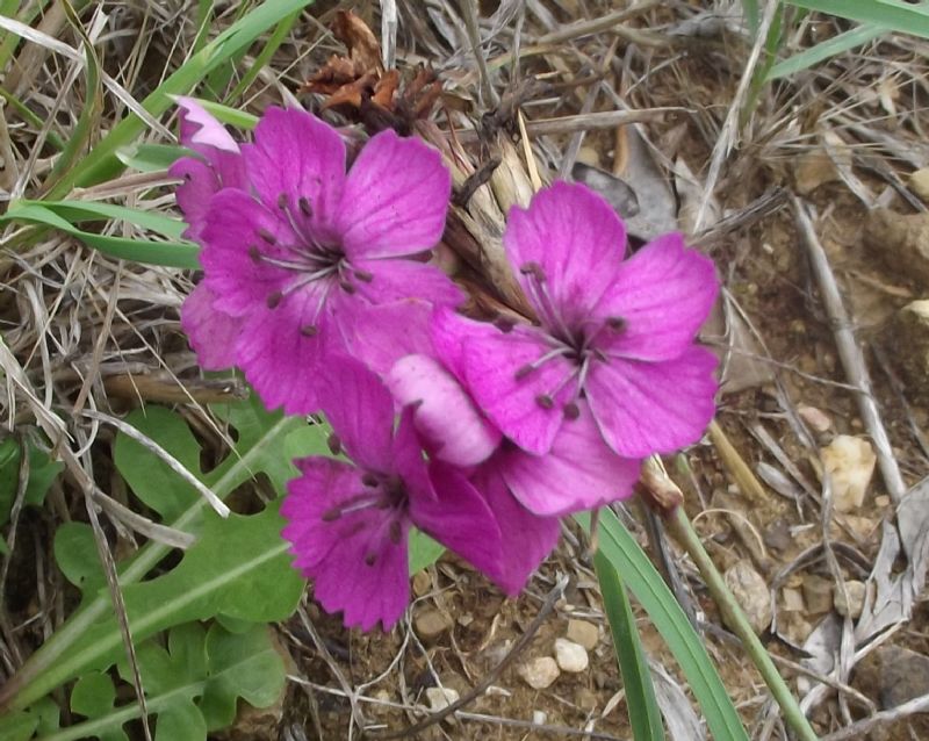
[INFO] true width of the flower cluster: 5 centimetres
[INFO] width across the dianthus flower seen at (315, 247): 3 centimetres
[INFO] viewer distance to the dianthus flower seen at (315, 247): 15 centimetres
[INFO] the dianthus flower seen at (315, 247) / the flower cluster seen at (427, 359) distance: 2 centimetres
